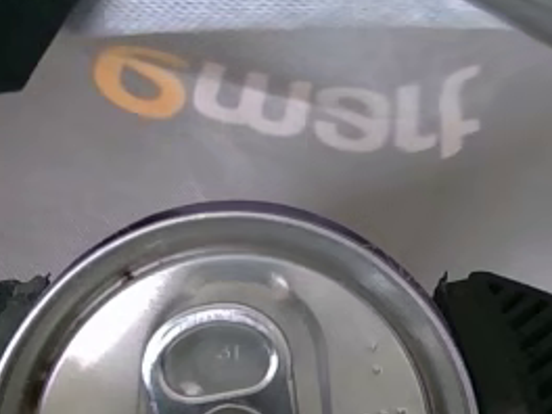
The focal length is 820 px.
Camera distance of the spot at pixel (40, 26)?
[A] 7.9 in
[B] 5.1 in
[B]
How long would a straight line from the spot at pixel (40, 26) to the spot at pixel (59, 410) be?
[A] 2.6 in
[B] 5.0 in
[A]
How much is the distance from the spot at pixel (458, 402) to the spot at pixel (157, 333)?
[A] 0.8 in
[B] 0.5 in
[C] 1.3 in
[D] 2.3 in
[C]
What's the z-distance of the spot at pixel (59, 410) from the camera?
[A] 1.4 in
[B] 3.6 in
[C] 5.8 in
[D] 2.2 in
[B]
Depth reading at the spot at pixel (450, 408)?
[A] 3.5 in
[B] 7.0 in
[A]
